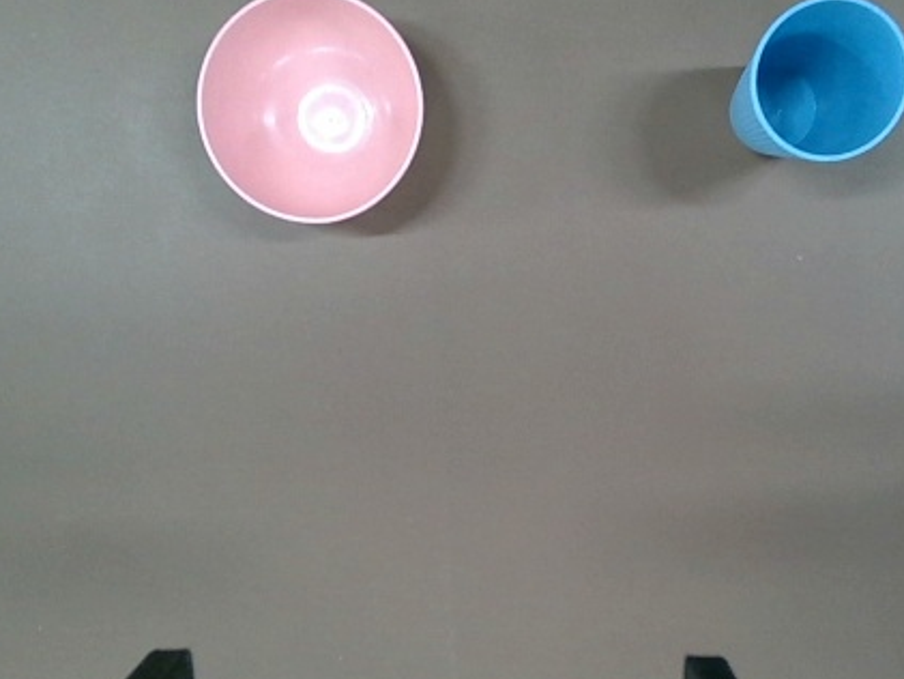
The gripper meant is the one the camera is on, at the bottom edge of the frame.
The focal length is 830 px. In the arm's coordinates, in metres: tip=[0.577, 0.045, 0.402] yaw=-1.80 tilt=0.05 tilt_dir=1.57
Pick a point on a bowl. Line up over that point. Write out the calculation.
Bowl: pixel (308, 97)
Going straight down, the gripper lands at: (509, 382)
Offset right in the picture ≈ -0.127 m
Offset up in the picture ≈ 0.187 m
Picture right, in the arm's axes = (cos(yaw), sin(yaw)) = (cos(-1.80), sin(-1.80)) = (-0.227, -0.974)
Picture up, in the arm's axes = (-sin(yaw), cos(yaw)) = (0.974, -0.227)
Move = offset right · picture right + offset up · picture up = -0.127 · (-0.227, -0.974) + 0.187 · (0.974, -0.227) = (0.211, 0.081) m
Goal = tip + move = (0.577, 0.045) + (0.211, 0.081) = (0.788, 0.126) m
Distance to move = √(0.211² + 0.081²) = 0.226 m
Lined up already (within 0.02 m)? 0.226 ≥ 0.02, so no
